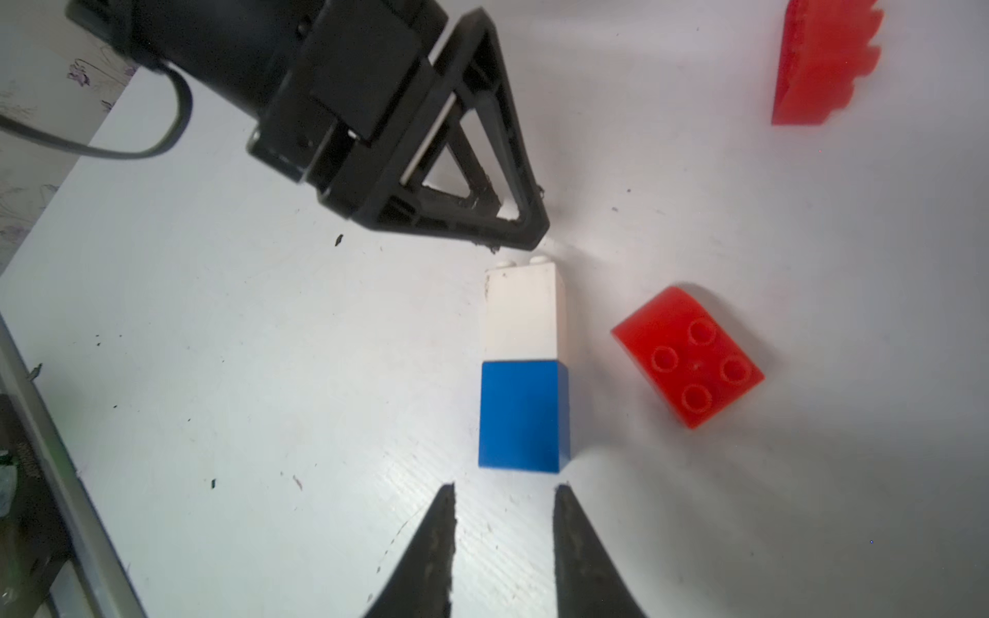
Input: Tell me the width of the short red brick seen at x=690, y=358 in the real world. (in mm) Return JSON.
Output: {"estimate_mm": 32}
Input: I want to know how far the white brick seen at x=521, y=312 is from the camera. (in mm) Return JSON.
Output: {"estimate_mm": 147}
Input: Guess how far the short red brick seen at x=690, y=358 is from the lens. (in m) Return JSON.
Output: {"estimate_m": 0.131}
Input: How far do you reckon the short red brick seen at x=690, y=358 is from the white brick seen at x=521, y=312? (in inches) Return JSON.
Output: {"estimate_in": 2.6}
